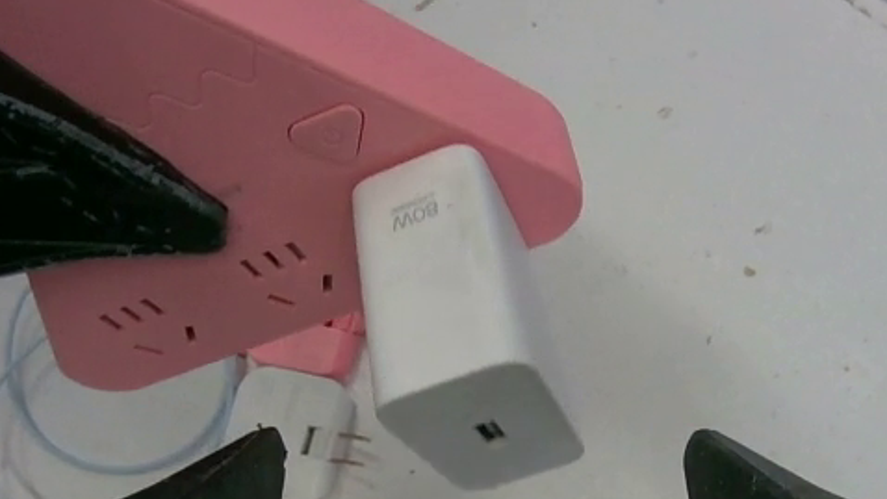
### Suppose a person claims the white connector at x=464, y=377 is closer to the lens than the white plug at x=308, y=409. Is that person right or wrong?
right

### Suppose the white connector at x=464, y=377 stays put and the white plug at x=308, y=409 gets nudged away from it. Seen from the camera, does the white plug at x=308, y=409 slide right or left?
left

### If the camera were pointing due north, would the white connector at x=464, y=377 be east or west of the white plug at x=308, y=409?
east

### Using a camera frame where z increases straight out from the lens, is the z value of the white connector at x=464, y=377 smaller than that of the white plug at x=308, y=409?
yes

